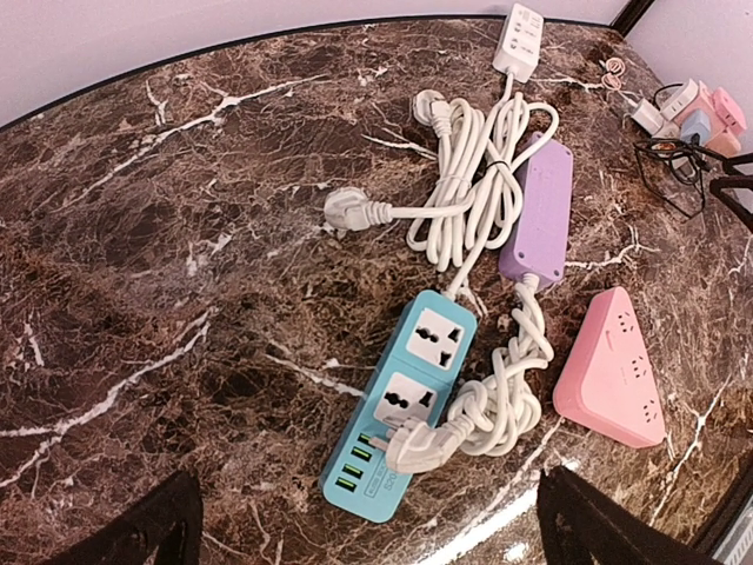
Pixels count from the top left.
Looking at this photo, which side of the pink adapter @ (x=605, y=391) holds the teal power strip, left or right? Left
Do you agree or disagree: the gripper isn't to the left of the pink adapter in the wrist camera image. Disagree
